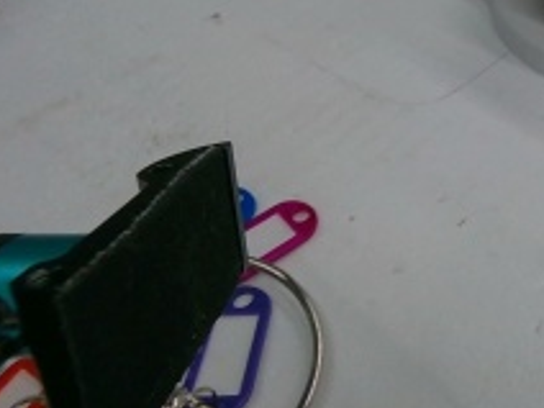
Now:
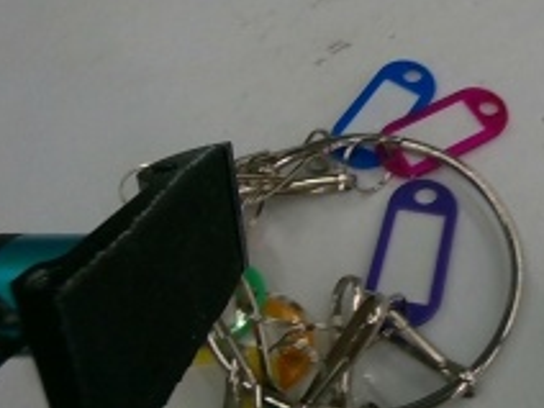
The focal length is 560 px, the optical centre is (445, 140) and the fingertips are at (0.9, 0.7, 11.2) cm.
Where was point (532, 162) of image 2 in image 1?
[338, 256]
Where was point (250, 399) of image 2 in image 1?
out of view
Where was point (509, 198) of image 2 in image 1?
[316, 290]
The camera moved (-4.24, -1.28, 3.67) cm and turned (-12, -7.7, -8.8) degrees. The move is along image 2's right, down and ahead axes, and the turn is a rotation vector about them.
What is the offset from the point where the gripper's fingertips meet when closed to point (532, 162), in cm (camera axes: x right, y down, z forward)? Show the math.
Same point in image 1: (338, 256)
Lens distortion: small
Without the rotation = (338, 256) rotated by (12, 7.7, 8.8) degrees = (409, 125)
Disparity in x = 409 - 532 = -123 px
Pixels from centre = 409 - 445 = -36 px
Depth = (focal length · move right - pixels from centre · move ahead) / disparity = (560 · (-4.24) - (-36) · 3.67) / (-123) = (-2374.4 - (-132.12)) / (-123) = -2242.28 / (-123) = 18.2 cm
Right of the camera = (x - centre x) · depth / focal length = (532 - 445) · 18.2 / 560 = 2.8 cm
Down from the camera = (y - centre y) · depth / focal length = (162 - 140) · 18.2 / 560 = 0.7 cm
From the fingertips = (right, down, depth) - fingertips = (2.8, 0.7, 18.2) - (0.9, 0.7, 11.2) = (1.9, 0.0, 7.0) cm
Would closing now pinch that exact spot? no
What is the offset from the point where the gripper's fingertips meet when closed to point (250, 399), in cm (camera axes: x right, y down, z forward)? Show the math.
Same point in image 1: out of view, so can't triangulate
Estimated depth ≈ 13.3 cm
Right of the camera = (x - centre x) · depth / focal length = (250 - 445) · 13.3 / 560 = -4.6 cm
Down from the camera = (y - centre y) · depth / focal length = (399 - 140) · 13.3 / 560 = 6.2 cm
From the fingertips = (right, down, depth) - fingertips = (-4.6, 6.2, 13.3) - (0.9, 0.7, 11.2) = (-5.5, 5.5, 2.1) cm
Would closing now pinch that exact spot? no
